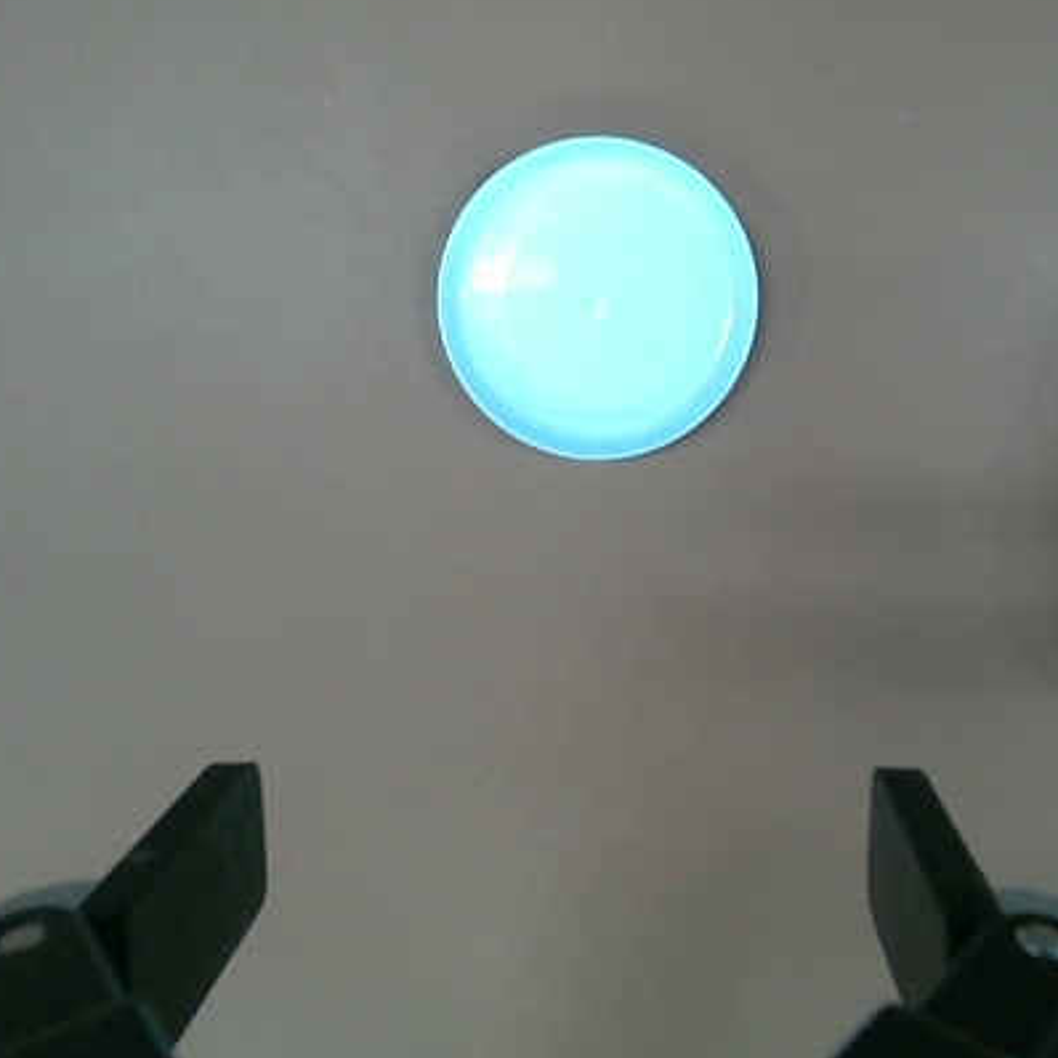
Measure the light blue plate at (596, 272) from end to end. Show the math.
Actual size ≈ 18.5 cm
Opposite edges: (598, 139), (598, 458)
Apparent size = 458 - 139 = 319 px
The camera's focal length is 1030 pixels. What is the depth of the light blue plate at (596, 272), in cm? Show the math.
Depth = focal length · actual size / apparent size = 1030 · 18.5 / 319 = 59.7 cm
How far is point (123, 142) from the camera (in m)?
0.608
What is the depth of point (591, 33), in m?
0.601
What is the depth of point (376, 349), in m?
0.617
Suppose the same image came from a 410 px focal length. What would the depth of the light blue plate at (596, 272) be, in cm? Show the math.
Depth = focal length · actual size / apparent size = 410 · 18.5 / 319 = 23.8 cm
